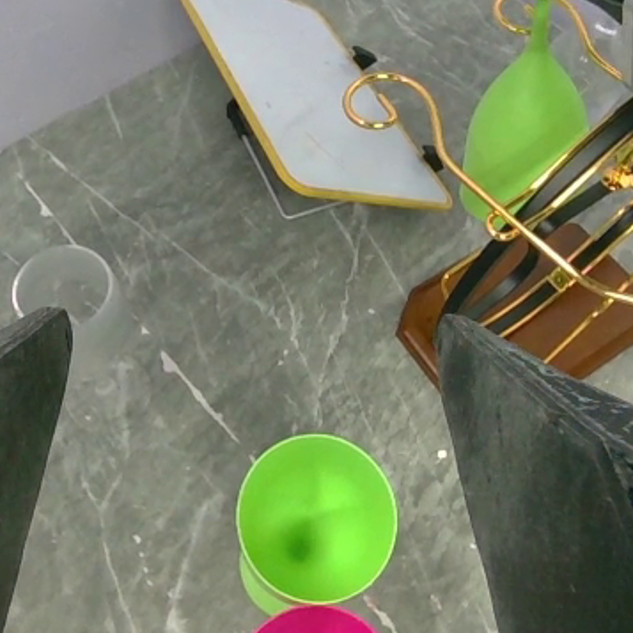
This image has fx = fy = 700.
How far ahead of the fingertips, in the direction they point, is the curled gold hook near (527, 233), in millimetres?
143 mm.
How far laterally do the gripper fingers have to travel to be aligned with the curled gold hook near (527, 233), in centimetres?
12.9 cm right.
